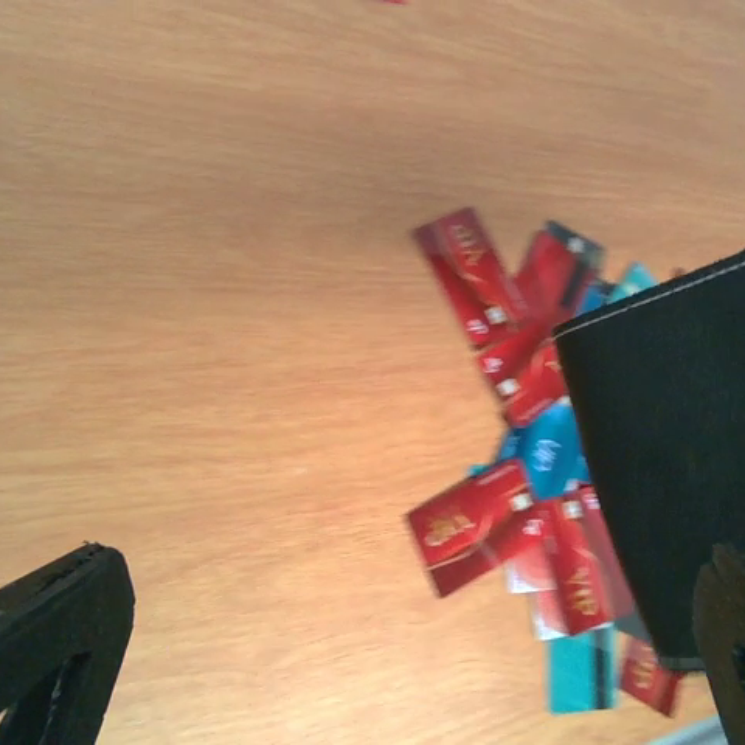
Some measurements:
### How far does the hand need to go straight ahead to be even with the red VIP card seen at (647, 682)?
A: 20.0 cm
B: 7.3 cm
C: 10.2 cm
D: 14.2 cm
A

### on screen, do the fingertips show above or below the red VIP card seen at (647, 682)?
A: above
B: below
A

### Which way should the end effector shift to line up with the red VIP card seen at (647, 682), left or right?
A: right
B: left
A

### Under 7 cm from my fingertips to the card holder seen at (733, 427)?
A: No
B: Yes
A

